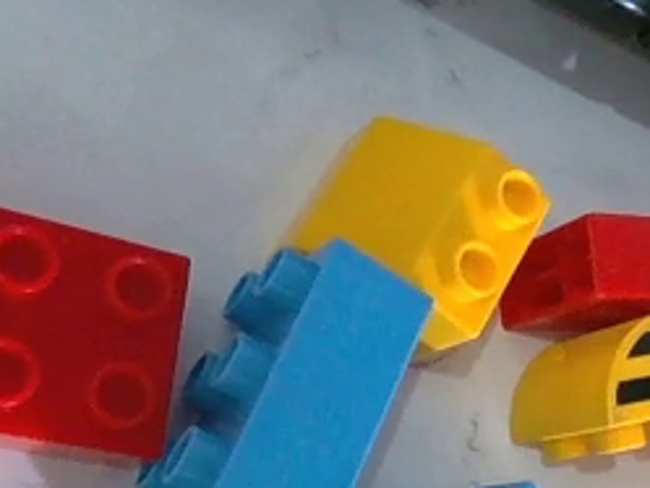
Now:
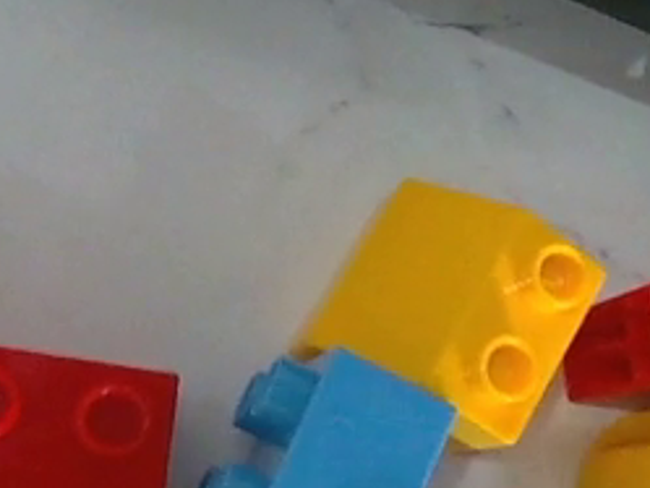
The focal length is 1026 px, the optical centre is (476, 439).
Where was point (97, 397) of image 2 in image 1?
[126, 266]
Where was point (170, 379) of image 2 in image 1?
[184, 262]
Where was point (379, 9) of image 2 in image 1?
out of view
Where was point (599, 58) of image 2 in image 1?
[528, 40]
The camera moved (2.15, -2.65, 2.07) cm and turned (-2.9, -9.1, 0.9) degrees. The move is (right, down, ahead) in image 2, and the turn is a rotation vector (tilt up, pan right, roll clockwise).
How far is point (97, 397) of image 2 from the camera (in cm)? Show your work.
Match in image 1: (126, 266)
Lens distortion: small
With the camera's turn undone = (126, 266) rotated by (2.9, 9.1, -0.9) degrees = (295, 224)
Disparity in x = 295 − 97 = 198 px
Pixels from centre = 295 − 476 = -181 px
Depth = (focal length × move right − pixels from centre × move ahead) / disparity = (1026 × 2.15 − (-181) × 2.07) / 198 = (2205.9 − (-374.67)) / 198 = 2580.57 / 198 = 13.0 cm
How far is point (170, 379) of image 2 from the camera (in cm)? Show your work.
Match in image 1: (184, 262)
Lens distortion: small
With the camera's turn undone = (184, 262) rotated by (2.9, 9.1, -0.9) degrees = (349, 218)
Disparity in x = 349 − 170 = 179 px
Pixels from centre = 349 − 476 = -127 px
Depth = (focal length × move right − pixels from centre × move ahead) / disparity = (1026 × 2.15 − (-127) × 2.07) / 179 = (2205.9 − (-262.89)) / 179 = 2468.79 / 179 = 13.8 cm
